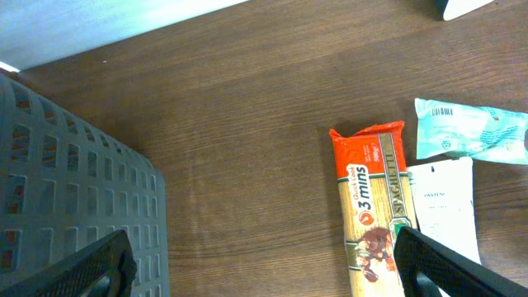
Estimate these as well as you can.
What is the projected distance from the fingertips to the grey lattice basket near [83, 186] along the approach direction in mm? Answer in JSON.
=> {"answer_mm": 122}
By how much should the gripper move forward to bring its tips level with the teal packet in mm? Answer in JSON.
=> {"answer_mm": 222}
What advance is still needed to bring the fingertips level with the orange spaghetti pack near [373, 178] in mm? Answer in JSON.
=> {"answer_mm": 203}
